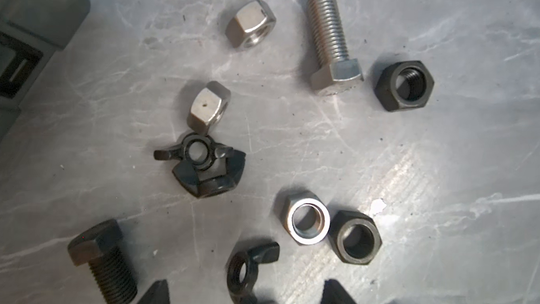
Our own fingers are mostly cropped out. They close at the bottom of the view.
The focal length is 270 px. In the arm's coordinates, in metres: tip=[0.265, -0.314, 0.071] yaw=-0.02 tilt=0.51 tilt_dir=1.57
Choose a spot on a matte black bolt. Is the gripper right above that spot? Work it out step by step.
Matte black bolt: pixel (96, 246)
Spot straight below the gripper: (244, 250)
Offset right in the picture ≈ -0.070 m
Offset up in the picture ≈ 0.007 m
Picture right, in the arm's axes = (cos(yaw), sin(yaw)) = (cos(-0.02), sin(-0.02)) = (1.000, -0.020)
Picture up, in the arm's axes = (-sin(yaw), cos(yaw)) = (0.020, 1.000)
Move = offset right × picture right + offset up × picture up = -0.070 × (1.000, -0.020) + 0.007 × (0.020, 1.000) = (-0.070, 0.008) m
Target = tip + move = (0.265, -0.314) + (-0.070, 0.008) = (0.195, -0.306) m
Distance to move = √((-0.070)² + 0.008²) = 0.070 m
Lined up (within 0.02 m)? 0.070 ≥ 0.02, so no
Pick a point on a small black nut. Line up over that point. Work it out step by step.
Small black nut: pixel (410, 96)
Spot straight below the gripper: (244, 250)
Offset right in the picture ≈ 0.091 m
Offset up in the picture ≈ 0.077 m
Picture right, in the arm's axes = (cos(yaw), sin(yaw)) = (cos(-0.02), sin(-0.02)) = (1.000, -0.020)
Picture up, in the arm's axes = (-sin(yaw), cos(yaw)) = (0.020, 1.000)
Move = offset right × picture right + offset up × picture up = 0.091 × (1.000, -0.020) + 0.077 × (0.020, 1.000) = (0.093, 0.075) m
Target = tip + move = (0.265, -0.314) + (0.093, 0.075) = (0.358, -0.239) m
Distance to move = √(0.093² + 0.075²) = 0.119 m
Lined up before moving (within 0.02 m)? 0.119 ≥ 0.02, so no
